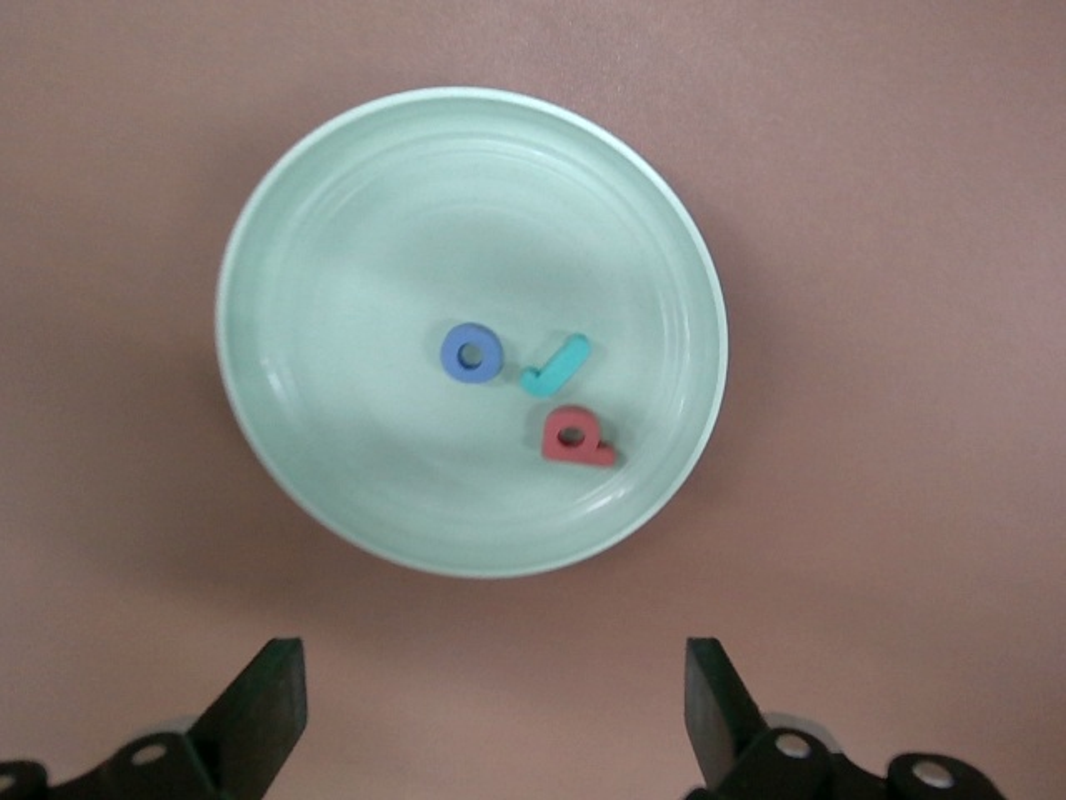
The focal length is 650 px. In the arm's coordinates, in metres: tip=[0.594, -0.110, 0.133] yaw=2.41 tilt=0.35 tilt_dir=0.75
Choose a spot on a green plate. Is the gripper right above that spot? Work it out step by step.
Green plate: at (435, 209)
Where the gripper would land: (523, 423)
Gap right in the image ~ -0.031 m
Gap up in the image ~ 0.092 m
Image right, in the arm's axes = (cos(yaw), sin(yaw)) = (cos(2.41), sin(2.41)) = (-0.744, 0.668)
Image up, in the arm's axes = (-sin(yaw), cos(yaw)) = (-0.668, -0.744)
Move = gap right * image right + gap up * image up = -0.031 * (-0.744, 0.668) + 0.092 * (-0.668, -0.744) = (-0.038, -0.089) m
Target = tip + move = (0.594, -0.110) + (-0.038, -0.089) = (0.556, -0.199) m
Length of the move = sqrt((-0.038)**2 + (-0.089)**2) = 0.097 m
Lined up (within 0.02 m)? 0.097 >= 0.02, so no
